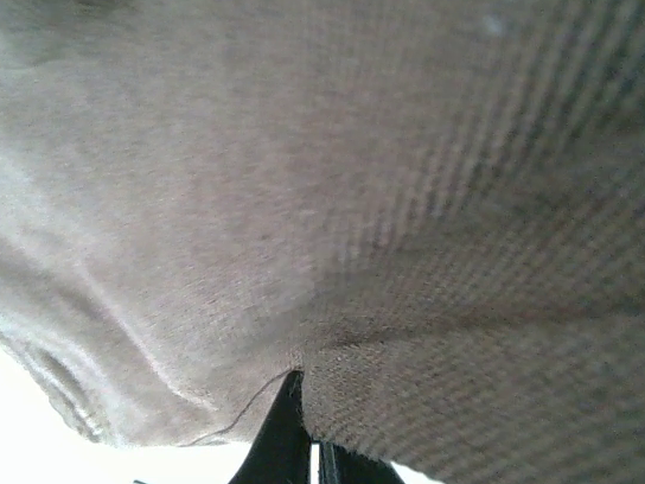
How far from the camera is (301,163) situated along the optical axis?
8.4 centimetres

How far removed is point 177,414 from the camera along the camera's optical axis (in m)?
0.181

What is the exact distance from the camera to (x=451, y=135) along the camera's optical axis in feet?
0.220

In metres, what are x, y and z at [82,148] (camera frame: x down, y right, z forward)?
(-0.023, -0.060, 0.114)

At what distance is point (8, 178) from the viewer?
138mm

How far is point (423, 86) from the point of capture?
0.066 metres

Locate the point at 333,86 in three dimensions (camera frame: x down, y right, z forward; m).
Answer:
(-0.025, 0.002, 0.074)

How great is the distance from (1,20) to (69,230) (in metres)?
0.062

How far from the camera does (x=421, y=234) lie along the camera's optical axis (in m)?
0.078

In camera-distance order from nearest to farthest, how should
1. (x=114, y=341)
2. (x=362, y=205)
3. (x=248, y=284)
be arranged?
1. (x=362, y=205)
2. (x=248, y=284)
3. (x=114, y=341)

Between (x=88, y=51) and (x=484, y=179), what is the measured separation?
83 millimetres

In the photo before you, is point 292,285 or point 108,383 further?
point 108,383

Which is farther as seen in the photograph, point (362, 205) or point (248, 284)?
point (248, 284)

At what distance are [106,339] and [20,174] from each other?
70 mm

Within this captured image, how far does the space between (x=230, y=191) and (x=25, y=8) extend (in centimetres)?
5.4

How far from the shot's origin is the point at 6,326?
0.694ft

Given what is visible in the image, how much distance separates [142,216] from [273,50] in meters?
0.060

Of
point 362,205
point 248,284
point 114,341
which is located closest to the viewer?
point 362,205

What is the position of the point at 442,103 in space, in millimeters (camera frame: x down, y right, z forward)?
(-19, 17, 65)

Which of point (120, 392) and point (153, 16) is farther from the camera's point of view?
point (120, 392)

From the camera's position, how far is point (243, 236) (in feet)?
0.326

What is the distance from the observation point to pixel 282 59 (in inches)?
3.00

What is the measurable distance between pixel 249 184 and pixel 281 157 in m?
0.011
